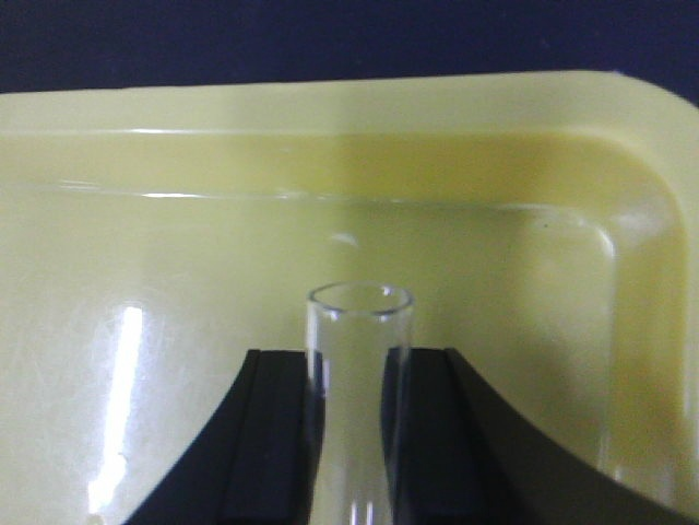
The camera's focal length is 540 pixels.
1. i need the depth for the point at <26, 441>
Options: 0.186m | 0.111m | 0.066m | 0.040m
0.186m
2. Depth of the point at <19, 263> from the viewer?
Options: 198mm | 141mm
198mm
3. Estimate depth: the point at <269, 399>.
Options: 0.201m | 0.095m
0.095m
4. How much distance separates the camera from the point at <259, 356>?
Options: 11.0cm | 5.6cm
11.0cm
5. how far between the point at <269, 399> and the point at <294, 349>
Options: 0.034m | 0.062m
0.062m
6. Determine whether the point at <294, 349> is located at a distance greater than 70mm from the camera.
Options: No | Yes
Yes
